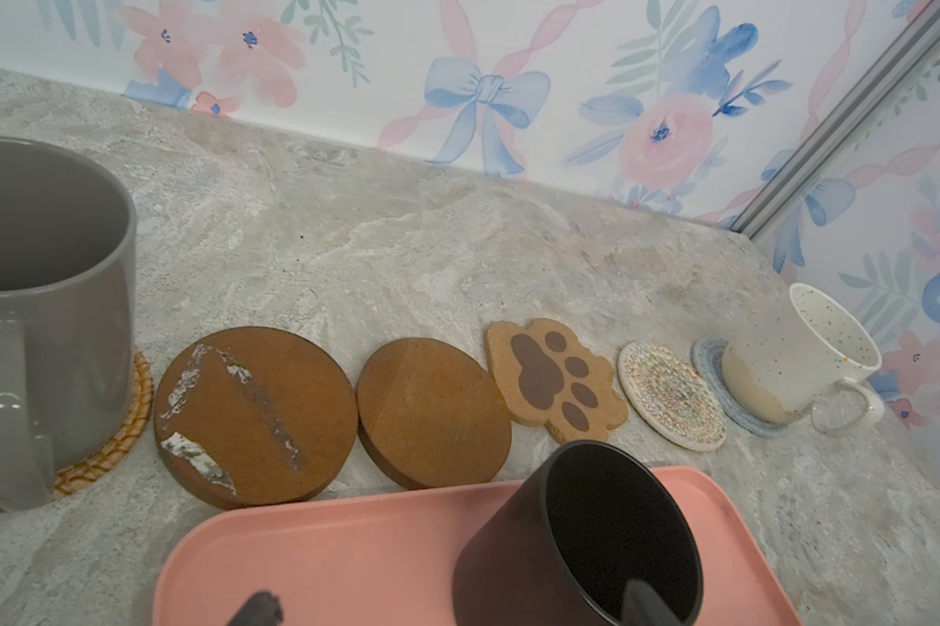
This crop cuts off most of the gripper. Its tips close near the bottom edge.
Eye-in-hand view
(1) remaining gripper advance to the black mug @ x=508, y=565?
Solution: 10.1 centimeters
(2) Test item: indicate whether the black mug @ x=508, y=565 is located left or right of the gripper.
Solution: right
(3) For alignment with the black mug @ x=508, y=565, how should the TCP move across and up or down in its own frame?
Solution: 3.1 centimeters right / 11.0 centimeters down
